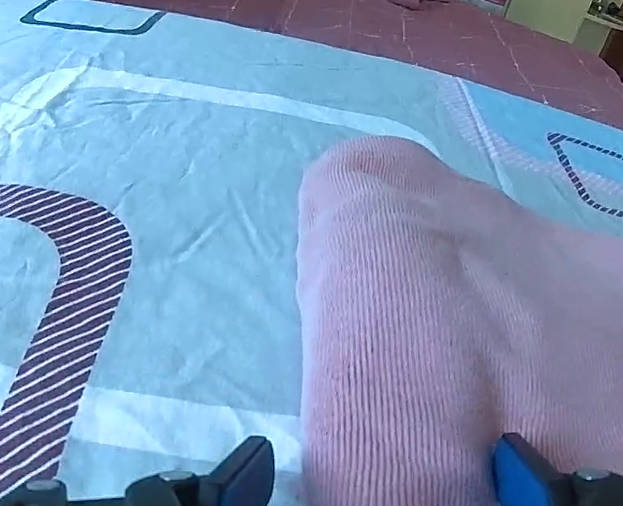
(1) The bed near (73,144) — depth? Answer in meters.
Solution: around 0.292 meters
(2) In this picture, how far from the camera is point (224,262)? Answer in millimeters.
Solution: around 249 millimeters
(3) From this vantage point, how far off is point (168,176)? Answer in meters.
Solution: around 0.288 meters
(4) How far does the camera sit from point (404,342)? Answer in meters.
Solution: around 0.165 meters
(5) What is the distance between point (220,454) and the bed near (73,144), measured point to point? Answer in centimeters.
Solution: around 18.8 centimeters
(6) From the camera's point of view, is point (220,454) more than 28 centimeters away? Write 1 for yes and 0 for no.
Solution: 0
